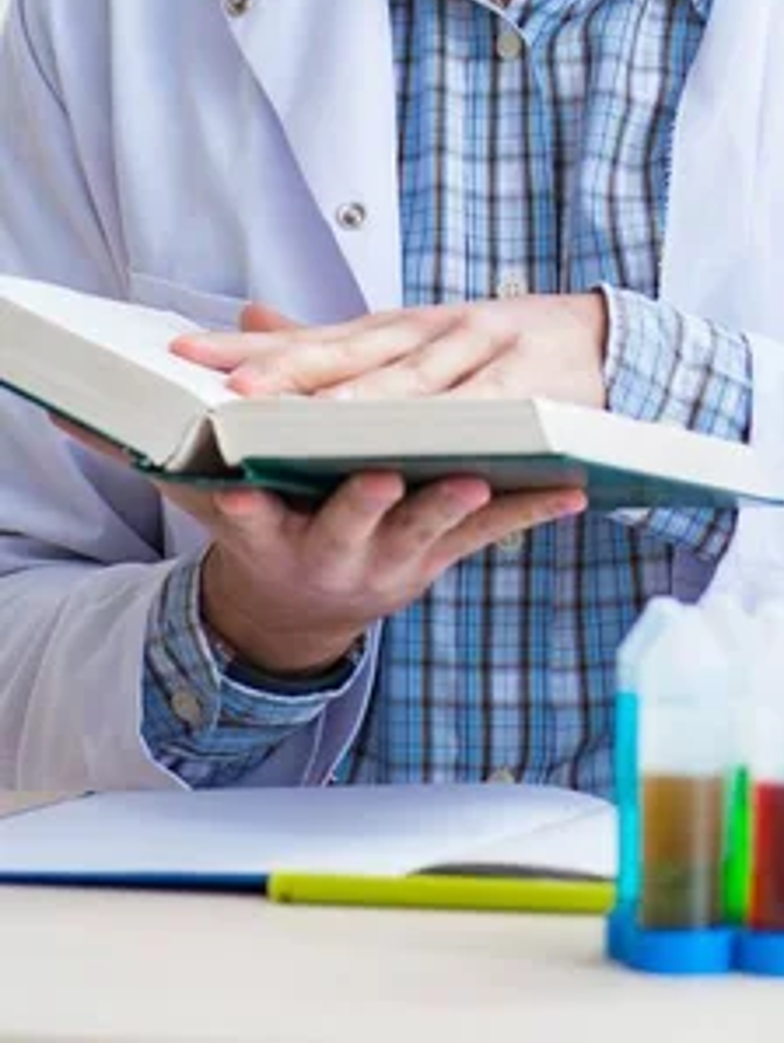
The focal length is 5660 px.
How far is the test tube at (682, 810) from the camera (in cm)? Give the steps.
Opposite edges: (680, 604), (673, 973)
Physical span across the line of sight ≈ 11.2 cm
Apparent span = √((680 - 673)² + (973 - 604)²) = 369 px
Distance from the camera = focal length · physical span / apparent span = 5660 · 11.2 / 369 = 171.8 cm
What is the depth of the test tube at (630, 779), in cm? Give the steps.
Opposite edges: (660, 600), (613, 957)
Physical span across the line of sight ≈ 11.0 cm
Apparent span = √((660 - 613)² + (957 - 600)²) = 360 px
Distance from the camera = focal length · physical span / apparent span = 5660 · 11.0 / 360 = 172.9 cm
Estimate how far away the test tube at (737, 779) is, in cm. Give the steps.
Opposite edges: (727, 599), (742, 927)
Physical span across the line of sight ≈ 9.9 cm
Apparent span = √((742 - 727)² + (927 - 599)²) = 328 px
Distance from the camera = focal length · physical span / apparent span = 5660 · 9.9 / 328 = 170.8 cm
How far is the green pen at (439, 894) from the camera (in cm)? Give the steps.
Opposite edges: (265, 883), (614, 894)
Physical span across the line of sight ≈ 11.2 cm
Apparent span = √((614 - 265)² + (894 - 883)²) = 349 px
Distance from the camera = focal length · physical span / apparent span = 5660 · 11.2 / 349 = 181.6 cm
